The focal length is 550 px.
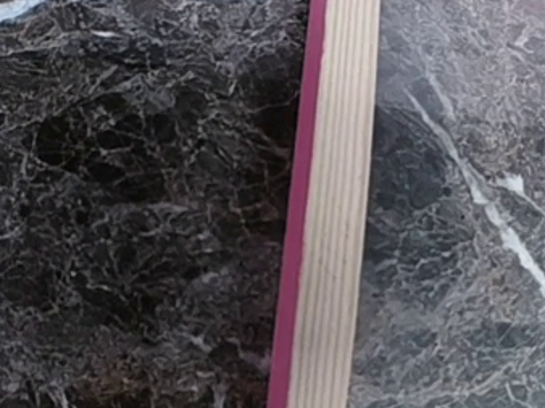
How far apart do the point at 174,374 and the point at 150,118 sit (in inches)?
2.76

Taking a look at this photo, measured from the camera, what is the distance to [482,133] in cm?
17.3

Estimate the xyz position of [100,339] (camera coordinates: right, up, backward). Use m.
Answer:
(-0.046, -0.036, -0.139)

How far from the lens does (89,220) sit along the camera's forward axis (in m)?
0.143

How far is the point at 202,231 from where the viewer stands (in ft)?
0.488

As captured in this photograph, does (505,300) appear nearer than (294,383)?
No

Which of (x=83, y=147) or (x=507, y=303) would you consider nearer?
(x=83, y=147)

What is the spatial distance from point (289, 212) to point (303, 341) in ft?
0.111

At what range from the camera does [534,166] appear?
176 millimetres

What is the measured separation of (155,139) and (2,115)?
0.146 feet

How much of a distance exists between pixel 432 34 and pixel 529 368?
11.7 cm

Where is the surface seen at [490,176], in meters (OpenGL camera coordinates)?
(0.071, 0.009, -0.171)

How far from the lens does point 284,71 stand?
0.524ft

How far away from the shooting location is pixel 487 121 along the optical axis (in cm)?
17.4

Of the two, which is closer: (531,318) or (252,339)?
(252,339)

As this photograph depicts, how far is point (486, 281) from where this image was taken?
167 millimetres

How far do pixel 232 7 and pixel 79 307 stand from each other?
0.097 meters

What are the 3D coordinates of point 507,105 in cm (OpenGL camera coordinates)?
(8.0, 3.4, -17.7)

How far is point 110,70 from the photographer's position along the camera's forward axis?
0.149 metres

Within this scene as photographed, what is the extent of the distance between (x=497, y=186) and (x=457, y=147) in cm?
1.9

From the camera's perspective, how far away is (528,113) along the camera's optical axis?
179mm
